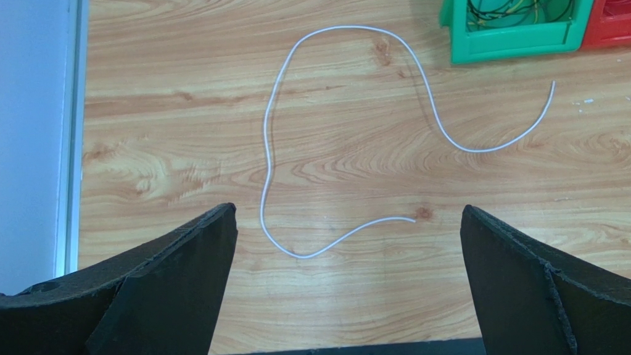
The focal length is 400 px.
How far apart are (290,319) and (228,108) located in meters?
0.218

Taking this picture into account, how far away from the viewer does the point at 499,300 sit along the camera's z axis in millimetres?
107

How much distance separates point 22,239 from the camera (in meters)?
0.421

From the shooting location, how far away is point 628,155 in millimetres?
356

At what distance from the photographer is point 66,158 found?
17.74 inches

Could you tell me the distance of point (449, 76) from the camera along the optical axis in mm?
392

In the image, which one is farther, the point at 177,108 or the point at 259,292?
the point at 177,108

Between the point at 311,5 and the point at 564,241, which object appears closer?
the point at 564,241

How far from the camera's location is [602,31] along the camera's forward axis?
1.109 feet

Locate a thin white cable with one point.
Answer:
[266,140]

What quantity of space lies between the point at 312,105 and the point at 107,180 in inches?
8.84

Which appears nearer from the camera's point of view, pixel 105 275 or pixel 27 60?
pixel 105 275

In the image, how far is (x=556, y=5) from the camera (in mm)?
361

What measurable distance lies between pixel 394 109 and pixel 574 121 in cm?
17.7

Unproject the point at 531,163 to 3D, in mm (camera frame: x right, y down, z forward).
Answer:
(209, -14, 368)

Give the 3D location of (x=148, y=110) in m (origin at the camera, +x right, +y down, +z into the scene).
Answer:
(-0.175, -0.071, 0.435)

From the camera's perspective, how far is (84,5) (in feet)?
1.527

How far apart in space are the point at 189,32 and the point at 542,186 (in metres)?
0.398
